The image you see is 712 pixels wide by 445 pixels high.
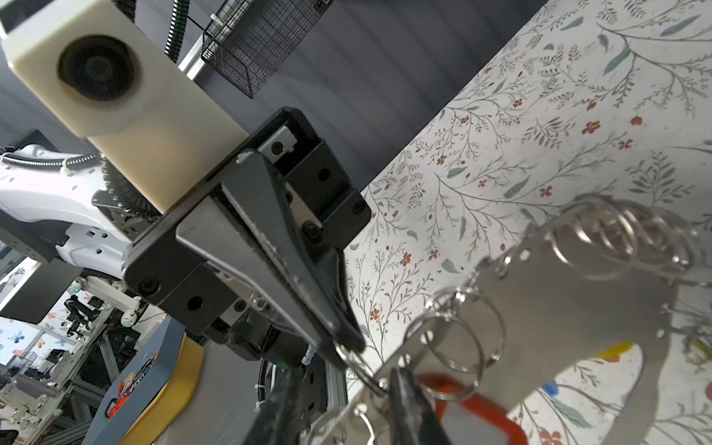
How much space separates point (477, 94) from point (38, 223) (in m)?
0.612

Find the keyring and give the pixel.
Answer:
[567, 293]

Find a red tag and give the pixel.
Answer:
(480,433)

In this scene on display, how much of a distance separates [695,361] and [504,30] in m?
0.606

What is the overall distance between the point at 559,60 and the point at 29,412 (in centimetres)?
342.4

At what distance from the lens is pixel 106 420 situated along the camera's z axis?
2.548 ft

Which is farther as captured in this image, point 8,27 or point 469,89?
point 469,89

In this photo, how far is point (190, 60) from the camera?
57.7cm

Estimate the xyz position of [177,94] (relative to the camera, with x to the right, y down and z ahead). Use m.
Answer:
(-0.072, -0.049, 0.135)

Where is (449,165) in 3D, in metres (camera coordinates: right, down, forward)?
(0.137, -0.082, 0.516)

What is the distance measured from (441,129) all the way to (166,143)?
516 millimetres

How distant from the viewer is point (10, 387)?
2.354m

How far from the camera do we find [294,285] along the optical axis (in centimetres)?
10.9

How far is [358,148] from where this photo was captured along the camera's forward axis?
714 mm

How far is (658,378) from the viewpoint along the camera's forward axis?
22.5cm

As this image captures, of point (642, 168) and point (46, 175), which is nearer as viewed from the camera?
point (642, 168)

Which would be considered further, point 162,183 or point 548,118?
point 548,118

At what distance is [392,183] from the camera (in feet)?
2.009

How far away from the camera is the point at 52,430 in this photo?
2571 mm
